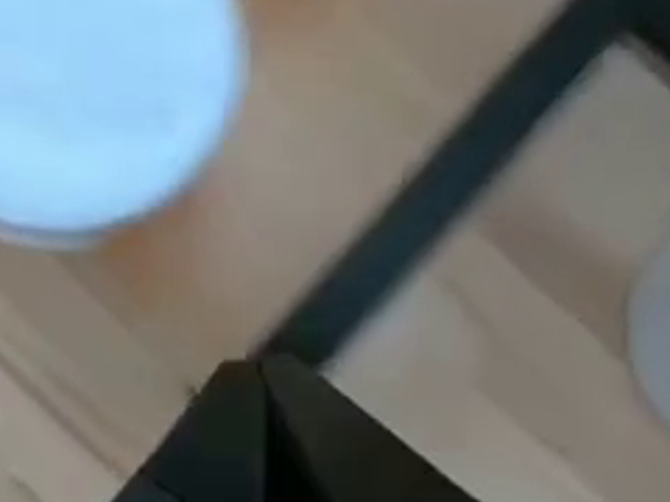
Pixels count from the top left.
Query: How far off is point (29, 467) from whoever took this picture? Roughly is fine. Say it as you would aloud.
Result: thirty centimetres
Query: Could you figure out which of point (587, 464) and point (124, 23) is farther away?
Result: point (587, 464)
Query: what depth is point (383, 85) at
Roughly is fine. Say it as you would aloud.
Result: eighteen centimetres
Query: Find the depth of point (20, 257). Roughly is fine. Say it as you would aloud.
Result: thirty-one centimetres
Query: Camera distance of point (615, 112)? Roughly is fine. Say it as you would aloud.
Result: thirty-five centimetres
Query: At what distance from the camera does point (414, 372) appear? Roughly is fine. Say it as you would aloud.
Result: thirty-three centimetres
